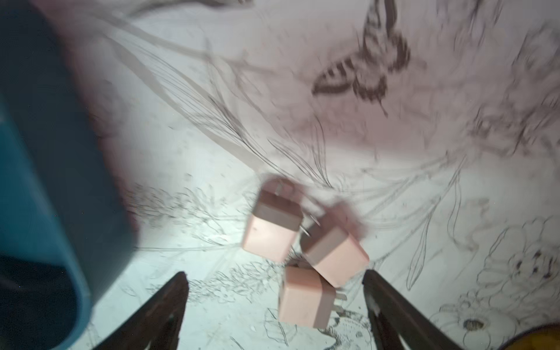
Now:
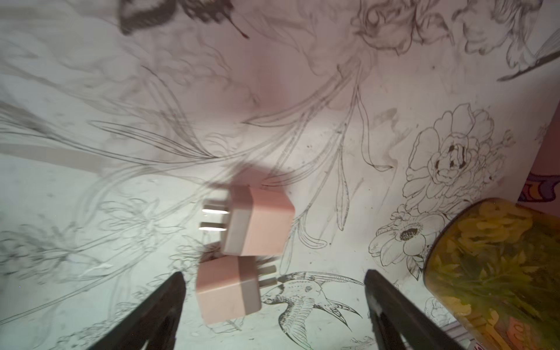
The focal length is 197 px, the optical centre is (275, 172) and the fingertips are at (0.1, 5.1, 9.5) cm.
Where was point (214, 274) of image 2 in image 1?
[302, 279]
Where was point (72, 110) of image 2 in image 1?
[262, 129]
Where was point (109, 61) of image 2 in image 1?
[297, 107]
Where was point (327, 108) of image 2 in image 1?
[428, 180]
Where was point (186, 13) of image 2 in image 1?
[354, 91]
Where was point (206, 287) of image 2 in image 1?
[294, 286]
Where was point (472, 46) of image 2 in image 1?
out of view
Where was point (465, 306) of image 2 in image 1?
out of view
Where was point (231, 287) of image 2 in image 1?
[314, 295]
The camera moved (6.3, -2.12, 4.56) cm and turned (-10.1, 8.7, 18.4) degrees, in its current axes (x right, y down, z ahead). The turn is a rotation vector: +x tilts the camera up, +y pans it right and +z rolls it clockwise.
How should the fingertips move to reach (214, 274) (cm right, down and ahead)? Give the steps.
Match in image 1: (302, 279)
Lens distortion: small
Without the rotation = (302, 279) rotated by (10.1, -8.7, -18.4) degrees = (296, 229)
Disparity in x = 296 − 214 = 82 px
Pixels from centre = 296 − 275 = 21 px
Depth = (focal length × move right − pixels from centre × move ahead) ÷ disparity = (197 × 6.3 − 21 × 4.56) ÷ 82 = (1241.1 − 95.76) ÷ 82 = 1145.34 ÷ 82 = 14.0 cm
Right of the camera ≈ -4.3 cm
Down from the camera ≈ 6.7 cm
Offset = (right, down, depth) − fingertips = (-4.3, 6.7, 14.0) − (0.1, 5.1, 9.5) = (-4.4, 1.6, 4.5) cm
Between the fingers? no
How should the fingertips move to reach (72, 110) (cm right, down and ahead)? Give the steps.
Match in image 1: (262, 129)
Lens distortion: small
Without the rotation = (262, 129) rotated by (10.1, -8.7, -18.4) degrees = (210, 102)
Disparity in x = 210 − 72 = 138 px
Pixels from centre = 210 − 275 = -65 px
Depth = (focal length × move right − pixels from centre × move ahead) ÷ disparity = (197 × 6.3 − (-65) × 4.56) ÷ 138 = (1241.1 − (-296.4)) ÷ 138 = 1537.5 ÷ 138 = 11.1 cm
Right of the camera ≈ -11.5 cm
Down from the camera ≈ -3.3 cm
Offset = (right, down, depth) − fingertips = (-11.5, -3.3, 11.1) − (0.1, 5.1, 9.5) = (-11.6, -8.4, 1.6) cm
Between the fingers? no
